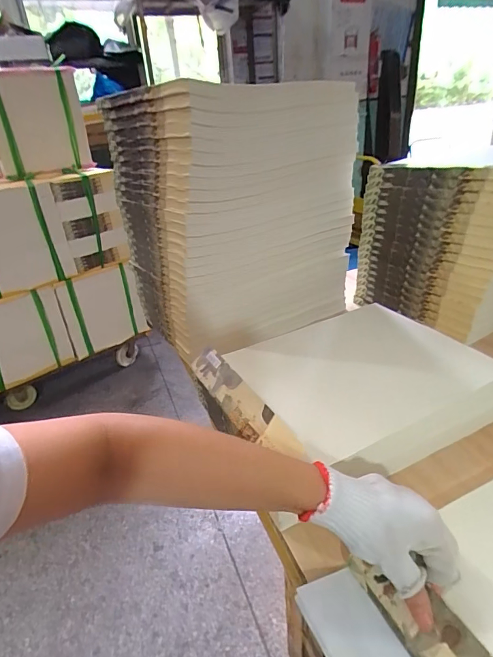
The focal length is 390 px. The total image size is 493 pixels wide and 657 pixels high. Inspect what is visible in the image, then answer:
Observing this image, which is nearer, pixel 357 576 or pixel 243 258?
pixel 357 576

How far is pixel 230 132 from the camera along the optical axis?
55.0 centimetres

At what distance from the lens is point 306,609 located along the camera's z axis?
345 millimetres

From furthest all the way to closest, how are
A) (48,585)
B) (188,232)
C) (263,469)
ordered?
(48,585) → (188,232) → (263,469)

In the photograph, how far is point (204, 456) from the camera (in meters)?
0.33

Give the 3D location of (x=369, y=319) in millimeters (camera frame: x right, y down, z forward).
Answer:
(215, -16, 682)

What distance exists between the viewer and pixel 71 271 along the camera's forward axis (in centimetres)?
168.5

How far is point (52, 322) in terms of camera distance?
5.668 feet

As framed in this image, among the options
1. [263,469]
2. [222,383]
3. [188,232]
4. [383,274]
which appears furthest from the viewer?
[383,274]

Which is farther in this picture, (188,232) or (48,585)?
(48,585)

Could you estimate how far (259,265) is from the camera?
2.283 ft

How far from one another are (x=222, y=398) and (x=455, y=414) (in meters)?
0.29

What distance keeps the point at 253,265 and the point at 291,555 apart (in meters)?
0.45

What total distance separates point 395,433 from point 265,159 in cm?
43.3

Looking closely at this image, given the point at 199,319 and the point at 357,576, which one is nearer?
the point at 357,576

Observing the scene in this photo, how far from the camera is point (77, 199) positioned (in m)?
1.60

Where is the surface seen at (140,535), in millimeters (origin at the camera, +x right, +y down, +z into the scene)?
(-355, 695, 1308)

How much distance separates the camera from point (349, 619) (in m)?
0.34

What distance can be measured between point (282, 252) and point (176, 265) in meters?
0.20

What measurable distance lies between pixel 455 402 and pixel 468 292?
0.863 feet

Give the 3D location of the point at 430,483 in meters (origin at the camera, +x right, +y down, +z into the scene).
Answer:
(0.216, 0.182, 0.459)

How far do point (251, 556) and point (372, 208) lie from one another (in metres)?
1.09

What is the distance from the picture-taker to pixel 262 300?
0.73 meters
